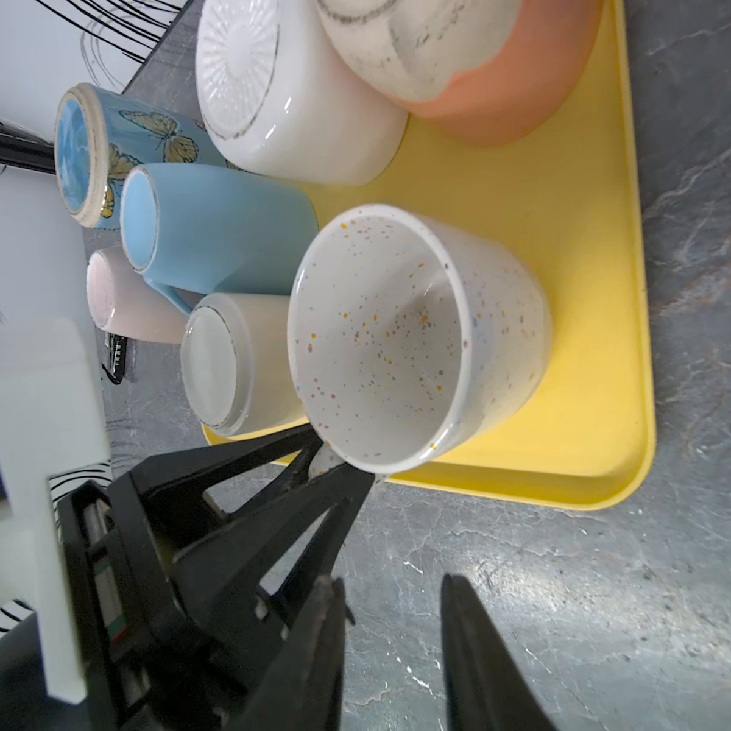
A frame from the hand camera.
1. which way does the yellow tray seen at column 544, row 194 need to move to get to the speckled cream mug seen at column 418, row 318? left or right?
left
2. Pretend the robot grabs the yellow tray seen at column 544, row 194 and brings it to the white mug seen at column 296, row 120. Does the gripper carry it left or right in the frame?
left
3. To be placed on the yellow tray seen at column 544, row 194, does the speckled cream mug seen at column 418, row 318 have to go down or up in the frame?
up
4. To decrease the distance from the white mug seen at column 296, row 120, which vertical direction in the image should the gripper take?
up
